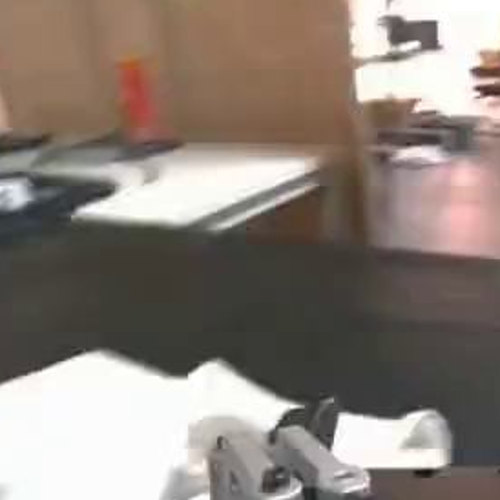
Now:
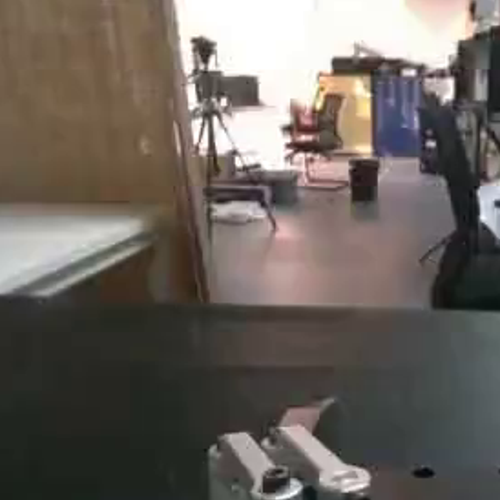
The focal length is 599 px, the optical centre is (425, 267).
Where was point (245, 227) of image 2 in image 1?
[423, 171]
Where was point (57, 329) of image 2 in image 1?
[217, 262]
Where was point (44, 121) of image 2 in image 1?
[237, 64]
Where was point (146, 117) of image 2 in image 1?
[326, 57]
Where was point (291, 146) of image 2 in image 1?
[477, 90]
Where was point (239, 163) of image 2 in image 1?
[424, 107]
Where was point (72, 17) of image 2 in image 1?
out of view
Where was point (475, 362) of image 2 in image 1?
out of view
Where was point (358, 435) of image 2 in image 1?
[493, 412]
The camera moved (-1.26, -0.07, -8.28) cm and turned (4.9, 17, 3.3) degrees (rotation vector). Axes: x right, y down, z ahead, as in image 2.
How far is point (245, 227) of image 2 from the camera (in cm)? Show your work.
Same point in image 1: (423, 171)
Lens distortion: small
With the camera's turn undone = (423, 171) rotated by (-4.9, -17, -3.3) degrees = (236, 226)
Shift in x = 236 − 245 = -9 px, too small to triangulate
Estimated depth ≈ 441.5 cm
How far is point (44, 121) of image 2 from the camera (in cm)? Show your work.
Same point in image 1: (237, 64)
Lens distortion: too large to triangulate
Estimated depth ≈ 145.0 cm
